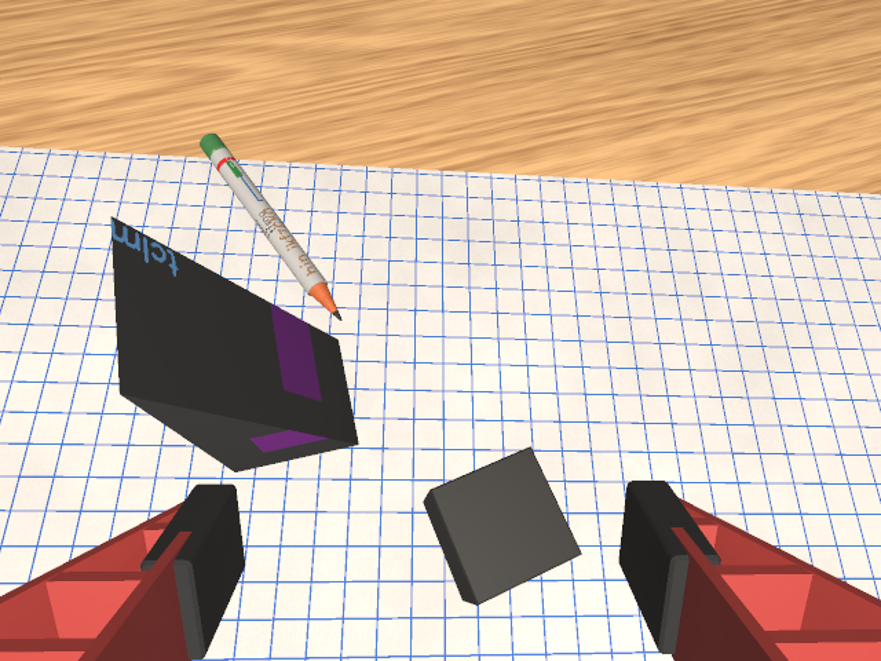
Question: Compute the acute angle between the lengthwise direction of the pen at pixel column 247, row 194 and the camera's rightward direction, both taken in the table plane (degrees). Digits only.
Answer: 53

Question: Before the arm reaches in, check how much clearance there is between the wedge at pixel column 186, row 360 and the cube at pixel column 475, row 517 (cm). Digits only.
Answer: 3.1

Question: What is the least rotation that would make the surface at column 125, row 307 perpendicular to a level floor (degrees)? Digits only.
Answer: 24

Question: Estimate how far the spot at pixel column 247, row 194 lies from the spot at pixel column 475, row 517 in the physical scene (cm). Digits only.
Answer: 16.0

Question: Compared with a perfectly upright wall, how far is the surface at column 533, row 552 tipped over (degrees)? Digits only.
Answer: 90

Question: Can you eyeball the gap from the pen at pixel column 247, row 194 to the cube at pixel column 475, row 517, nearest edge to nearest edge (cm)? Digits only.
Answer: 7.6

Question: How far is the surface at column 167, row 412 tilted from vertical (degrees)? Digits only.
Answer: 0

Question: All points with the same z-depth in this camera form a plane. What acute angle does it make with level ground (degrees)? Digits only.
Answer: 23

